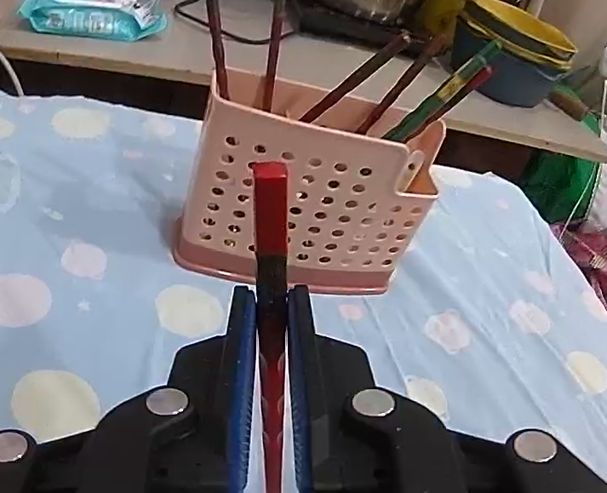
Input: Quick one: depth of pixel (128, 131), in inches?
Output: 19.7 inches
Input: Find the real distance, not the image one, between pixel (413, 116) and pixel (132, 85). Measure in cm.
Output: 41.5 centimetres
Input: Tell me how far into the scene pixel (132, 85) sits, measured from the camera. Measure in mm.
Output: 615 millimetres
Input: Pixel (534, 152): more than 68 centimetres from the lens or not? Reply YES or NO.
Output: YES
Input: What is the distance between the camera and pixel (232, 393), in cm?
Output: 8.9 centimetres
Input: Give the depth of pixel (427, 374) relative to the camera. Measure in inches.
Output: 15.5 inches
